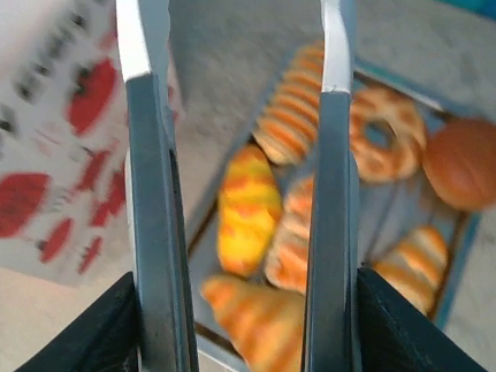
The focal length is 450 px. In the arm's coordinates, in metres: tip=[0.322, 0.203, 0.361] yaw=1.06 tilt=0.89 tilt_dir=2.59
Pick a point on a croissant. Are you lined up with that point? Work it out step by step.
Croissant: at (261, 317)
Spot straight below the gripper: (236, 323)
Error right in the image ≈ 0.022 m
Error up in the image ≈ 0.004 m
Image right, in the arm's axes = (cos(yaw), sin(yaw)) = (cos(1.06), sin(1.06)) = (0.489, 0.872)
Image up, in the arm's axes = (-sin(yaw), cos(yaw)) = (-0.872, 0.489)
Move = error right × image right + error up × image up = 0.022 × (0.489, 0.872) + 0.004 × (-0.872, 0.489) = (0.007, 0.021) m
New position = tip + move = (0.322, 0.203) + (0.007, 0.021) = (0.329, 0.224) m
Length of the move = √(0.007² + 0.021²) = 0.022 m
Lined up (within 0.02 m)? 0.022 ≥ 0.02, so no
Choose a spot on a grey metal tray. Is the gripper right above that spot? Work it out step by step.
Grey metal tray: at (395, 207)
Spot straight below the gripper: (236, 323)
Error right in the image ≈ 0.167 m
Error up in the image ≈ 0.112 m
Image right, in the arm's axes = (cos(yaw), sin(yaw)) = (cos(1.06), sin(1.06)) = (0.489, 0.872)
Image up, in the arm's axes = (-sin(yaw), cos(yaw)) = (-0.872, 0.489)
Move = error right × image right + error up × image up = 0.167 × (0.489, 0.872) + 0.112 × (-0.872, 0.489) = (-0.016, 0.200) m
New position = tip + move = (0.322, 0.203) + (-0.016, 0.200) = (0.306, 0.403) m
Length of the move = √((-0.016)² + 0.200²) = 0.201 m
Lined up (within 0.02 m)? 0.201 ≥ 0.02, so no
